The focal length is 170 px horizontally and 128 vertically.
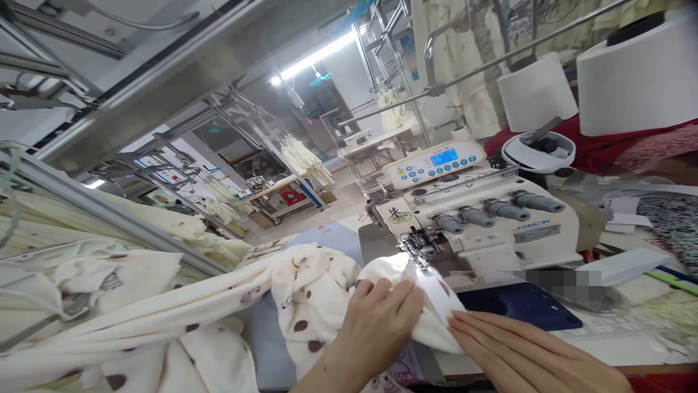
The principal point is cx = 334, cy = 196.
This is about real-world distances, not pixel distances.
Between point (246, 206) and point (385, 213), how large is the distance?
138.31 inches

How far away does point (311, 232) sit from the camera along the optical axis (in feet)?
2.444

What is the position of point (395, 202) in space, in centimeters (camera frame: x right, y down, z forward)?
(9.0, 1.2, 25.3)

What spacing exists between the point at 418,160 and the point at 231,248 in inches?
37.67

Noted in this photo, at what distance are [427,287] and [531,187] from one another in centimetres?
22.0

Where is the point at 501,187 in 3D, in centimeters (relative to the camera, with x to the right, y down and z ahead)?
(22.1, -1.7, 22.7)

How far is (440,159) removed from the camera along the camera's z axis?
28.6 cm

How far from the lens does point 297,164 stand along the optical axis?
275.1 centimetres

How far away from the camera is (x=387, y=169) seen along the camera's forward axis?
30.2cm

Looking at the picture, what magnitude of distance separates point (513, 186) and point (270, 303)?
63.1 centimetres

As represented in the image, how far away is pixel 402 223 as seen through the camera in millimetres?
258

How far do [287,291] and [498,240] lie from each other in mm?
422

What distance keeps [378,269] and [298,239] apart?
53.2 cm

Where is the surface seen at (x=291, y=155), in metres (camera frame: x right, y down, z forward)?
(-0.671, -0.862, 2.711)

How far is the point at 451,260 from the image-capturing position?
0.276 m

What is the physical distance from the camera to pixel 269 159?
7350 mm

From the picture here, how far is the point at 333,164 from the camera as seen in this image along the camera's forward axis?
3.965m

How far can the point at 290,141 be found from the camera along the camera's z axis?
2608 mm
